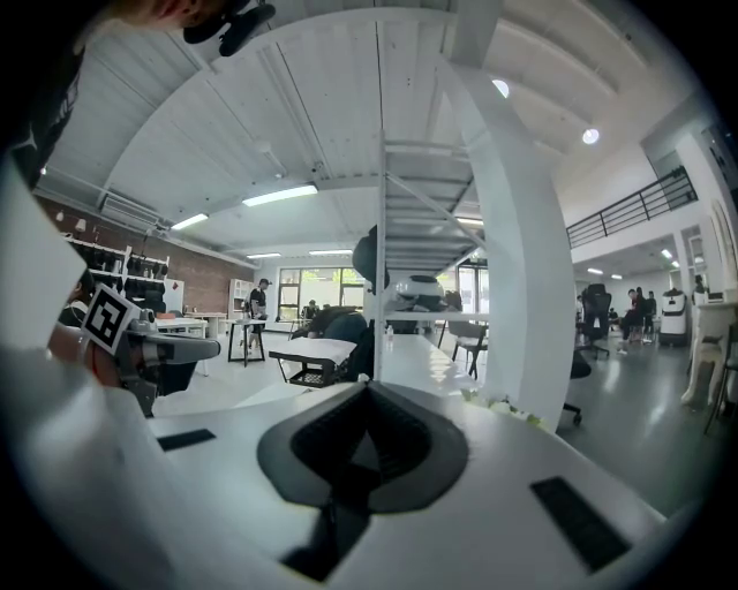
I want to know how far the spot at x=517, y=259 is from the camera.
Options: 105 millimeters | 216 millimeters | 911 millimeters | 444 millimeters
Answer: 444 millimeters
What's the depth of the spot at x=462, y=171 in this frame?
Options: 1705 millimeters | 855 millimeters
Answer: 855 millimeters
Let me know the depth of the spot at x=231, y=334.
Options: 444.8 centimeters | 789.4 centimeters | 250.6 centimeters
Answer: 250.6 centimeters
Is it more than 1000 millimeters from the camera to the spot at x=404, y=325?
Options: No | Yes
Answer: Yes
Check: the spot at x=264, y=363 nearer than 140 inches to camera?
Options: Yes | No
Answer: Yes
